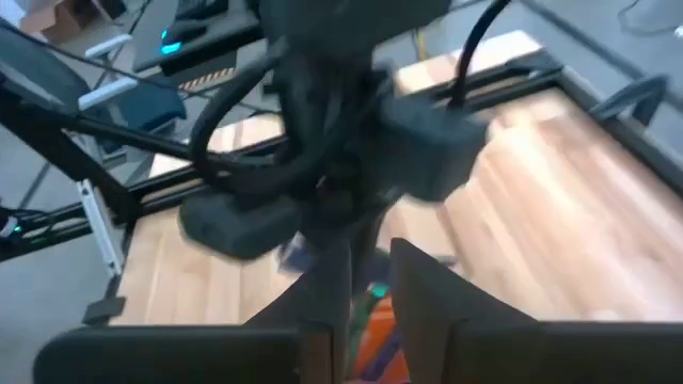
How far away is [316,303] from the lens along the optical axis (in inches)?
2.53

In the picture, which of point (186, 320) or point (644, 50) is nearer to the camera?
point (186, 320)

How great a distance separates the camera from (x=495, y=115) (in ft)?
1.76

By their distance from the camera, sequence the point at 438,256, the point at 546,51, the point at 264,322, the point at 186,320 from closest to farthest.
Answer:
the point at 264,322, the point at 438,256, the point at 186,320, the point at 546,51

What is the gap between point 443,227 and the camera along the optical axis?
436 millimetres

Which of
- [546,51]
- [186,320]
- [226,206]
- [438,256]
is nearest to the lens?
[226,206]

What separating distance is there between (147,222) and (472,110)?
1.867 ft

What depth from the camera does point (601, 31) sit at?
1933 millimetres

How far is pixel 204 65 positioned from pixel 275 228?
0.90 metres

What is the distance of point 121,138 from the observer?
47.8 centimetres

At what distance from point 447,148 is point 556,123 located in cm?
45.1

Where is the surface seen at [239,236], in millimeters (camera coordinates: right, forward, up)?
(-40, 139, -17)

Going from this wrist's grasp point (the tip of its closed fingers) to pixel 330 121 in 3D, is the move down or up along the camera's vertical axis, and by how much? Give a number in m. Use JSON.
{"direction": "up", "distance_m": 0.054}

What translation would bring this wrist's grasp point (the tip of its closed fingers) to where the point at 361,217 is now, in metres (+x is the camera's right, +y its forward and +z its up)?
(0.002, 0.087, 0.006)

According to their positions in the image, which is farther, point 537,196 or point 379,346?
point 537,196

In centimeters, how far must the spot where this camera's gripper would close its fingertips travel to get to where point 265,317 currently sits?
5.5

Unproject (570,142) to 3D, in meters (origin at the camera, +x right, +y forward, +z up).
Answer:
(0.316, 0.468, 0.071)

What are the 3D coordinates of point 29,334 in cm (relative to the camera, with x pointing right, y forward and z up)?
(-143.5, 159.5, -64.9)

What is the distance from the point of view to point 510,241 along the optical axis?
0.40 metres

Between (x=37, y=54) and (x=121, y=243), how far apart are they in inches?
61.11

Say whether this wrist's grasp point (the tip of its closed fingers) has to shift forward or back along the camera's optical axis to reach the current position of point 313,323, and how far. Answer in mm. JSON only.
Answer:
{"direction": "back", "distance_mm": 52}

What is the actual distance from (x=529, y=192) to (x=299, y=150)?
368 mm

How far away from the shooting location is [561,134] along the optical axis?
18.88 inches

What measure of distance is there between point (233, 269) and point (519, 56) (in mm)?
580

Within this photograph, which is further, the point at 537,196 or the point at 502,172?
the point at 502,172

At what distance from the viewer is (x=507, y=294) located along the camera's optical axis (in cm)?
36.6

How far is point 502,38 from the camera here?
0.66 m
